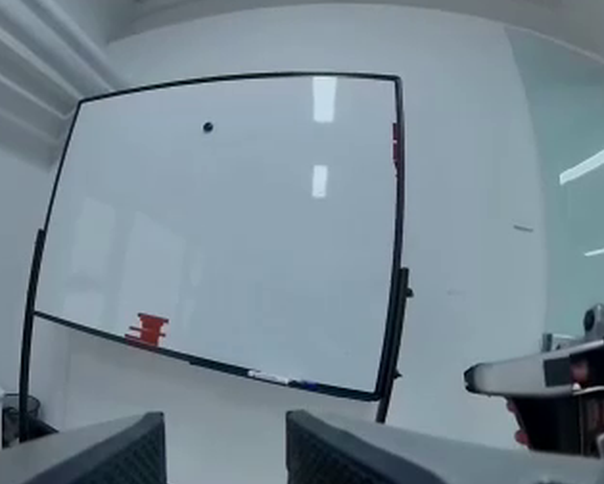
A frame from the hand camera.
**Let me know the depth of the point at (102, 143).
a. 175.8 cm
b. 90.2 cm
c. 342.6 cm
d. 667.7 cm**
b

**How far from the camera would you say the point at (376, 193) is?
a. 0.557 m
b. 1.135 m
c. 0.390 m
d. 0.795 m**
d

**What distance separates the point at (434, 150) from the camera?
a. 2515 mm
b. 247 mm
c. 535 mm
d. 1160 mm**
d

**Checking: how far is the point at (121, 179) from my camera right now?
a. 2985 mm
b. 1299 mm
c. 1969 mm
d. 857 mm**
d

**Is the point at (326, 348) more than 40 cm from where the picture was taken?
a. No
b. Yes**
b

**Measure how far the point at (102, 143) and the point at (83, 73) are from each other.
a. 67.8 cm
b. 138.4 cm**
a

